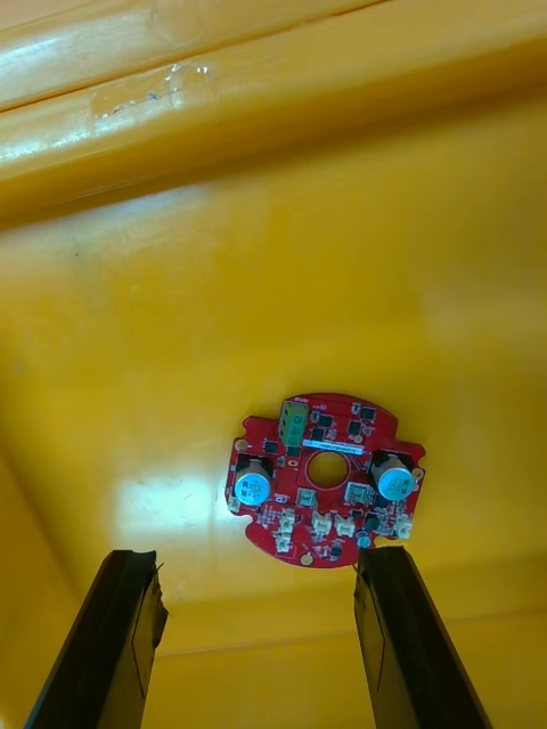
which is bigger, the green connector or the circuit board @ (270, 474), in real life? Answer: the circuit board
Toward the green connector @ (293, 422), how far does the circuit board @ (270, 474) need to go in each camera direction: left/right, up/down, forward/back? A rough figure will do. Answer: 10 mm to the right, 24 mm up, 1 mm back
